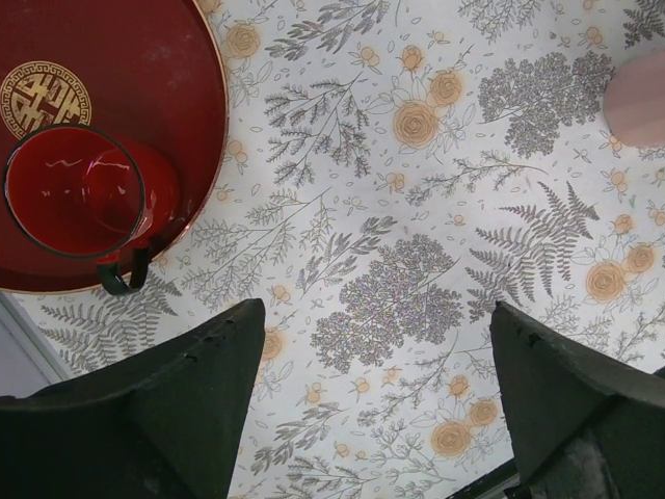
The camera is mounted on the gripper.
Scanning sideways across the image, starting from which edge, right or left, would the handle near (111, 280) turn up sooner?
Left.
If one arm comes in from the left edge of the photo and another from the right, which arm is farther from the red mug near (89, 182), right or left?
Right.
